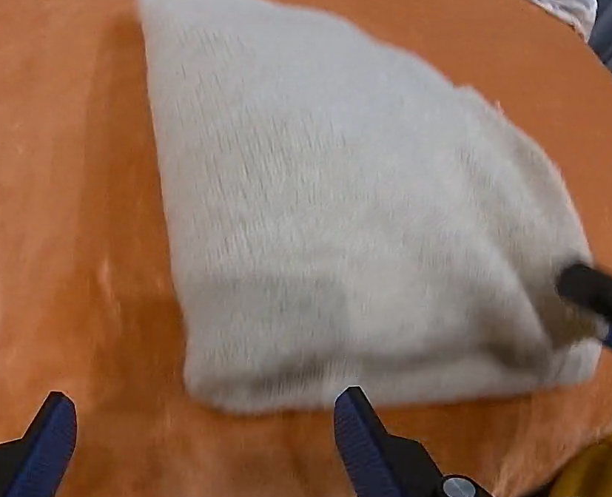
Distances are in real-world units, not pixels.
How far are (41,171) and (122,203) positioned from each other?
0.158ft

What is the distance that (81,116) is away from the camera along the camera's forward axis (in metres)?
0.23

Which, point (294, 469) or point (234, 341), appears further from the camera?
point (294, 469)

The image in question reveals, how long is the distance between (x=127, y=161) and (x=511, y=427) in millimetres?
278

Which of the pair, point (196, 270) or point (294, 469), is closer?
point (196, 270)

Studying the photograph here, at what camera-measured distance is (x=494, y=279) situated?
0.669ft

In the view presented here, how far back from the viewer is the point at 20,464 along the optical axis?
0.07m

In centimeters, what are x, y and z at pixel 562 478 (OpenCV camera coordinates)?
(19.3, 15.3, 26.0)

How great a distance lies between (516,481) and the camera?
0.24 meters

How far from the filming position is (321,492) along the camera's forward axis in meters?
0.19

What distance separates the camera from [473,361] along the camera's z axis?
0.21m

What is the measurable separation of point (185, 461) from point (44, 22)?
314 mm

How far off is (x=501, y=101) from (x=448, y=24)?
15.4 cm

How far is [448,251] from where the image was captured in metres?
0.20

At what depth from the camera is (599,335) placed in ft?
0.71

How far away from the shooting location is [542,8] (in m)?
1.03

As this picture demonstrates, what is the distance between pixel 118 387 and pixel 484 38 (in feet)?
2.16

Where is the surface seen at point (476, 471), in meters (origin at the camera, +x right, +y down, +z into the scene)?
(0.105, 0.123, 0.229)

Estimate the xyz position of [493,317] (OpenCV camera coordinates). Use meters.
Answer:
(0.091, 0.031, 0.206)

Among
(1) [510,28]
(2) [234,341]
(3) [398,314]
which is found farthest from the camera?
(1) [510,28]

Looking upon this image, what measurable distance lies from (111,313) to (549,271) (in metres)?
0.22

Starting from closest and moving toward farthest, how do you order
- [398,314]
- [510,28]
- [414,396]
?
[398,314], [414,396], [510,28]

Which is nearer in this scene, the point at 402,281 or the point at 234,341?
the point at 234,341
